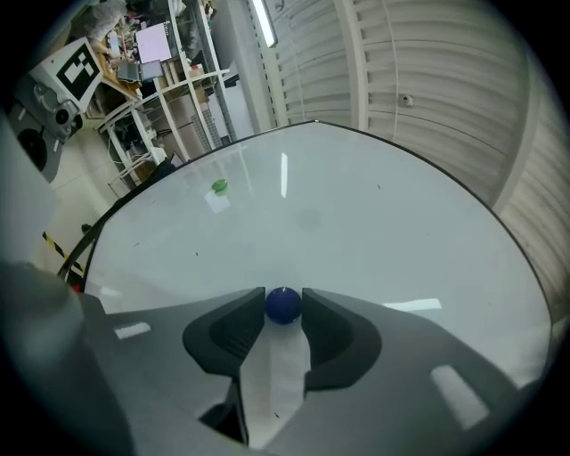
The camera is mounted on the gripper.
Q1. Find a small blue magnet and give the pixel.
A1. (283, 305)

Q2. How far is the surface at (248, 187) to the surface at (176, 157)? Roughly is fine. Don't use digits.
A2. One thousand eight hundred eighty-eight millimetres.

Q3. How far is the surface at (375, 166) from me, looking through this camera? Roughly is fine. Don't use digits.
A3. Two hundred twenty-six millimetres.

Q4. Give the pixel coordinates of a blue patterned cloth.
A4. Not in this picture.

